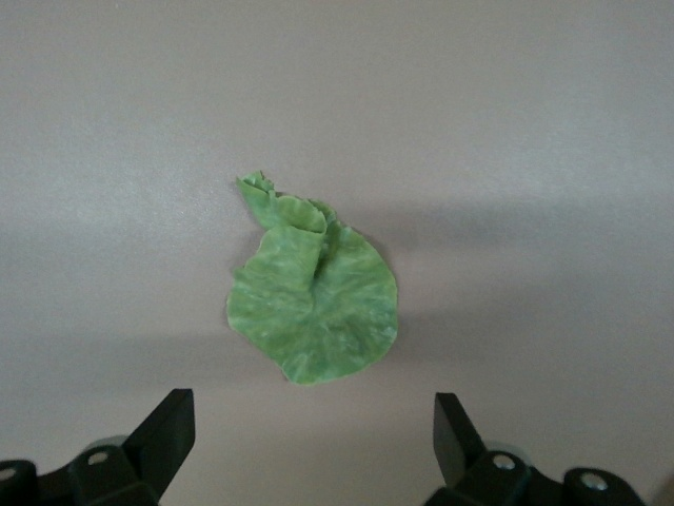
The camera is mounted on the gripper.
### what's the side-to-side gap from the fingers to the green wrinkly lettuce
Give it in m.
Left by 0.007 meters.

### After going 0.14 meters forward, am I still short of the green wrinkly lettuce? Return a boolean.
False

